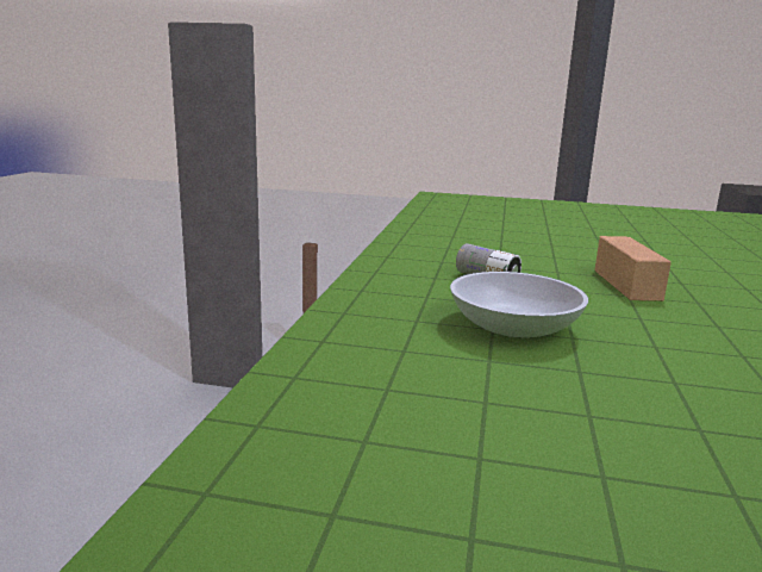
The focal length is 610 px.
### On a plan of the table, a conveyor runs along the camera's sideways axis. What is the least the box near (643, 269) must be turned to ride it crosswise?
2°

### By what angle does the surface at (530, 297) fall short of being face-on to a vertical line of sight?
46°

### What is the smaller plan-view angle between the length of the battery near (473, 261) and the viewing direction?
49°

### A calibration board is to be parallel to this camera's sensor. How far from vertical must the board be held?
18°

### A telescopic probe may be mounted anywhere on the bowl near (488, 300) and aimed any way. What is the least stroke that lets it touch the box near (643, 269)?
0.076m

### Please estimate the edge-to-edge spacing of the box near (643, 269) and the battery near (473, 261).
0.078m

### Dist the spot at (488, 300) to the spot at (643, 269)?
0.131m

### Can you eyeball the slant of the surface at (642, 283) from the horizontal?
90°

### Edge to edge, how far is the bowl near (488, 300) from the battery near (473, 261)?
0.039m

